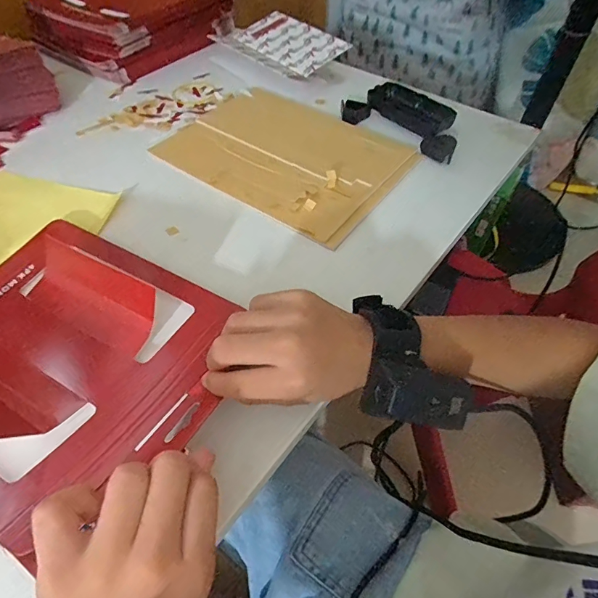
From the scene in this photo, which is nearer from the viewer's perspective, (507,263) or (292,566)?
(292,566)

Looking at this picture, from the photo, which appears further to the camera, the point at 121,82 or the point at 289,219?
the point at 121,82

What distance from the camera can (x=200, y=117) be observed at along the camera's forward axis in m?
0.517

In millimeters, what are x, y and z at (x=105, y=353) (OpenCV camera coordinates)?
(-138, 39, 288)

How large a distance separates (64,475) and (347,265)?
10.52 inches

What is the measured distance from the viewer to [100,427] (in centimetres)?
25.4

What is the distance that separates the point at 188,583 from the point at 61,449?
0.412 ft

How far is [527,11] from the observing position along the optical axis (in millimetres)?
1005

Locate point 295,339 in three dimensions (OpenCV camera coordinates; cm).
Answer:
(-0.2, 2.4, 23.9)

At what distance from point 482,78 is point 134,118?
1.190 m

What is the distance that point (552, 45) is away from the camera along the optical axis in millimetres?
1000

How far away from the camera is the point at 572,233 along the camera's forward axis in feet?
3.775

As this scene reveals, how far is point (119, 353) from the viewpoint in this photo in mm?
288

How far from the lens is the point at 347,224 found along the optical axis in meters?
0.396

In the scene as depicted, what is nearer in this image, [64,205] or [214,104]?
[64,205]

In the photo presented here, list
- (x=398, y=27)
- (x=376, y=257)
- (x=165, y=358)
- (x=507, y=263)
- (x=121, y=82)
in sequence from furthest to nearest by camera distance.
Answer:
(x=398, y=27)
(x=507, y=263)
(x=121, y=82)
(x=376, y=257)
(x=165, y=358)

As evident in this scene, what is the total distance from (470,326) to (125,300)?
262 mm

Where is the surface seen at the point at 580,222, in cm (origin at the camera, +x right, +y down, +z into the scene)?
(92.4, -25.1, 132.7)

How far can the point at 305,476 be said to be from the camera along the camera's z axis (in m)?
0.378

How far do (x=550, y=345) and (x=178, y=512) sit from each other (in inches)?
10.63

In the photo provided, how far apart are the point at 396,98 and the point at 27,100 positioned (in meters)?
0.458

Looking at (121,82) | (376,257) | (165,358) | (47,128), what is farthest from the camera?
(121,82)

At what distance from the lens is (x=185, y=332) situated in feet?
0.968
